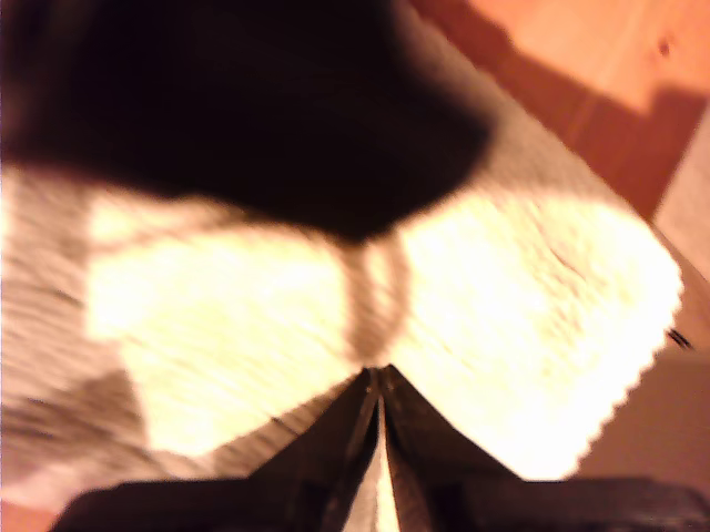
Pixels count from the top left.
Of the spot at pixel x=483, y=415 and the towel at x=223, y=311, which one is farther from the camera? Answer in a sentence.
Between the towel at x=223, y=311 and the spot at pixel x=483, y=415, the more distant from the lens is the spot at pixel x=483, y=415.
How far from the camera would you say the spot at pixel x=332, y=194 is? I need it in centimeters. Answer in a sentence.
From where the picture was taken, the spot at pixel x=332, y=194 is about 13.7 cm away.
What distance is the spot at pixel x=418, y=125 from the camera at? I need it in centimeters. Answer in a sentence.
The spot at pixel x=418, y=125 has a depth from the camera of 14.6 cm.
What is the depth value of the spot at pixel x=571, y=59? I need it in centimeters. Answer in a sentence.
The spot at pixel x=571, y=59 is at a depth of 17.9 cm.
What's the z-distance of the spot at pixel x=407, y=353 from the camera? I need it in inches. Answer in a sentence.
Along the camera's viewing axis, the spot at pixel x=407, y=353 is 5.5 in out.
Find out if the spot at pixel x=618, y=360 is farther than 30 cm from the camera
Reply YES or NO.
NO.
